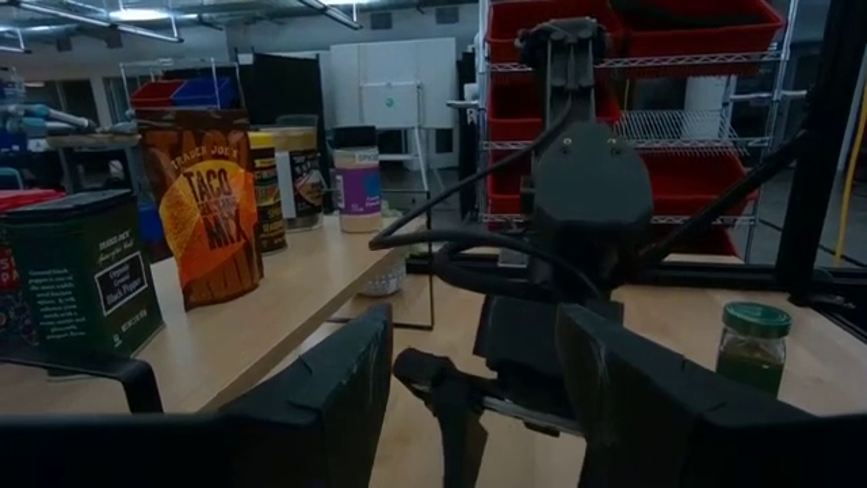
(1) Is the yellow lid at (x=260, y=137) still farther away than 200 mm along the line the tool tip is pointing? Reply YES or NO.
Solution: YES.
(2) For the hand to aim right at the small jar at (x=751, y=359), up or down according to its camera?
Solution: Down.
(3) Sideways distance, fingertips to the small jar at (x=751, y=359)?
Solution: 230 mm right, roughly.
(4) Where is the yellow lid at (x=260, y=137) left-right relative to the gripper fingers, and how far?
Solution: About 163 mm left, I think.
(5) From where this photo was taken, how far away is the small jar at (x=751, y=359)?
Solution: 332 mm or so.
